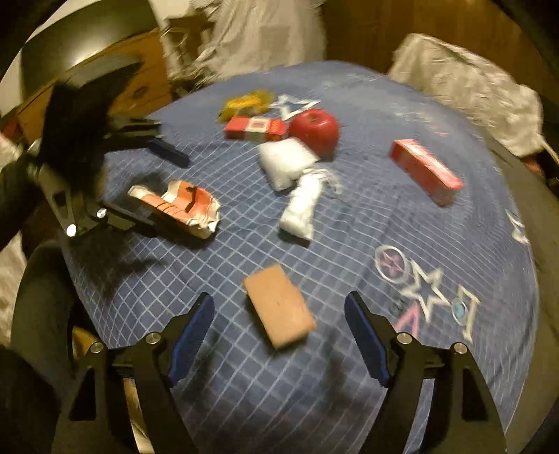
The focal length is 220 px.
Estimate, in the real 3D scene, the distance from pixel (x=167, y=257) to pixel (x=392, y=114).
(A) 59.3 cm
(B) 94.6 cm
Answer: A
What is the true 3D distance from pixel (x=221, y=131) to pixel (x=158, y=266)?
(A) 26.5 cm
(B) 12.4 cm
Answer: A
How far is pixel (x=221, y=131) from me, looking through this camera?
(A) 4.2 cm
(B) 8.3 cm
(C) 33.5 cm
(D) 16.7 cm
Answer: C
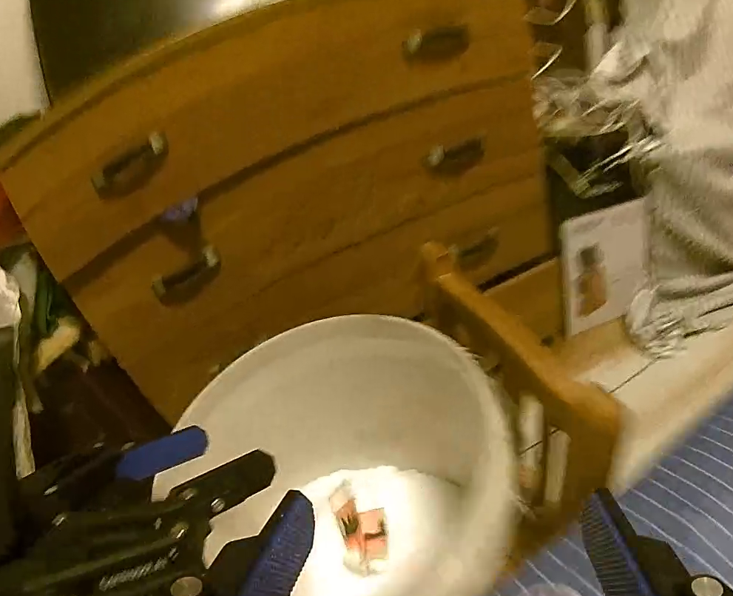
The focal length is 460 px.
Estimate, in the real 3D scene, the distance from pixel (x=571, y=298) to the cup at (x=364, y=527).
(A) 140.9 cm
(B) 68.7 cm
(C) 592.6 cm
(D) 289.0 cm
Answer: B
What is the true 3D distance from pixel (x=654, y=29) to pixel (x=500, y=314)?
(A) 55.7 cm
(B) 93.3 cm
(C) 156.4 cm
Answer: B
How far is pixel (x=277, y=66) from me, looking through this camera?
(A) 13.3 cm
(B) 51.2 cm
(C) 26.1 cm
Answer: B
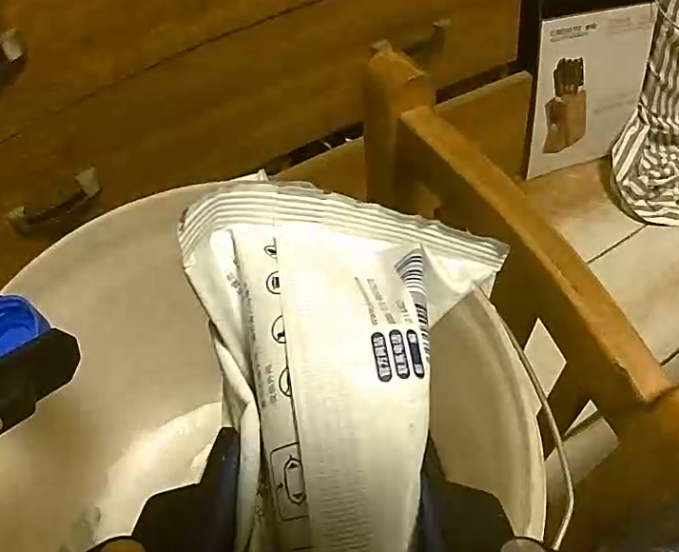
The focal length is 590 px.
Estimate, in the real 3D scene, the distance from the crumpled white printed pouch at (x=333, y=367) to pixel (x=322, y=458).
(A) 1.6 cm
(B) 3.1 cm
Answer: A
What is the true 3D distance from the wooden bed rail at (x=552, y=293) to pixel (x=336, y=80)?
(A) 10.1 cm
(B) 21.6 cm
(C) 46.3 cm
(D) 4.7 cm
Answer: C
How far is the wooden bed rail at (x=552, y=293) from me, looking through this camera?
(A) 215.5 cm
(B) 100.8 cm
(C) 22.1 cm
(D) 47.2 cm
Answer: C
